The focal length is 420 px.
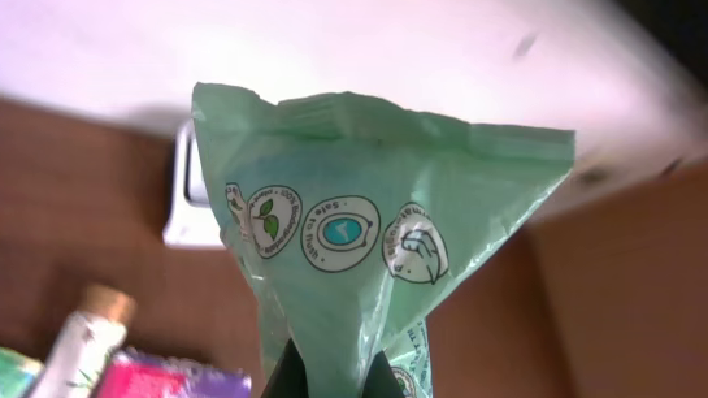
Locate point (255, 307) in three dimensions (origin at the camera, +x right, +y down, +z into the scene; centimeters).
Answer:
(-12.2, 13.4, 51.4)

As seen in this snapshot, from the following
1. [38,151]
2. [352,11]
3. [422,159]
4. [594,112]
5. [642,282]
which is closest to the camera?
[422,159]

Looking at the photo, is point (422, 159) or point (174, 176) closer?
point (422, 159)

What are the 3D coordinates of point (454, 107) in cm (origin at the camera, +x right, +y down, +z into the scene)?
(12.6, -11.6, 54.1)

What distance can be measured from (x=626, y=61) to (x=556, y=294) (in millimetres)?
608

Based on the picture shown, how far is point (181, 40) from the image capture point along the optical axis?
1.272 ft

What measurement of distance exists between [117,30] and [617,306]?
0.953 m

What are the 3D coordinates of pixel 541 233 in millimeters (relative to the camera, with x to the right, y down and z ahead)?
(440, 82, 1008)

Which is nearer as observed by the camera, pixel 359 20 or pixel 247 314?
pixel 359 20

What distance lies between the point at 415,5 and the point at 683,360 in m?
0.787

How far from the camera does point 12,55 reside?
1.236 feet

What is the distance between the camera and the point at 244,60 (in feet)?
1.379

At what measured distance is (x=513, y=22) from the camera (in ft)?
1.379

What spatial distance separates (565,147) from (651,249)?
877 millimetres

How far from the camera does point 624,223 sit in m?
0.863

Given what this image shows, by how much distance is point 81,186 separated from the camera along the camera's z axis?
443 millimetres

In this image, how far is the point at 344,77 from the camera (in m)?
0.464

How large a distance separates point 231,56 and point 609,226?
0.827 m

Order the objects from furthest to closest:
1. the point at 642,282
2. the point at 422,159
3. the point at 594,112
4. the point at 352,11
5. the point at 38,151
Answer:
the point at 642,282 → the point at 594,112 → the point at 38,151 → the point at 352,11 → the point at 422,159

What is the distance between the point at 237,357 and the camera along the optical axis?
475 millimetres

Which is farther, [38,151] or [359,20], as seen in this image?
[38,151]

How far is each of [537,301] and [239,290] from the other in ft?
2.306

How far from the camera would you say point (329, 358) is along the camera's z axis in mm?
77
